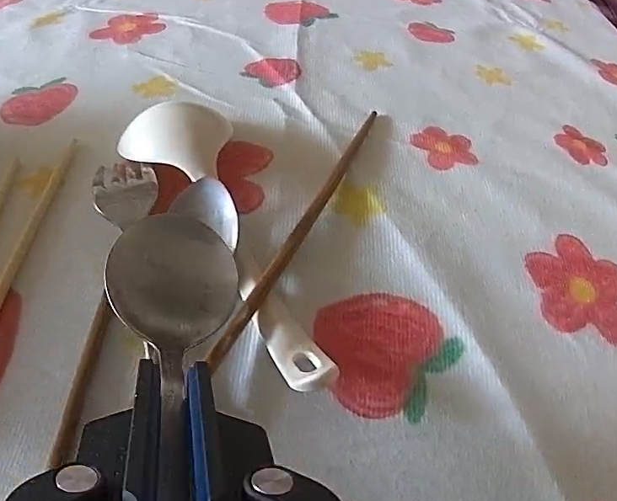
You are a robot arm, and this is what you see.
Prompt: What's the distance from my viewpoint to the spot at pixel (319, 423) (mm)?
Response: 157 millimeters.

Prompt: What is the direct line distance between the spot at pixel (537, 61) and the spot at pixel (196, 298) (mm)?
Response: 319 millimeters.

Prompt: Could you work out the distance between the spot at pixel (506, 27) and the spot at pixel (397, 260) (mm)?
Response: 283 millimeters.

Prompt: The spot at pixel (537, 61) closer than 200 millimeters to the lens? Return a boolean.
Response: False

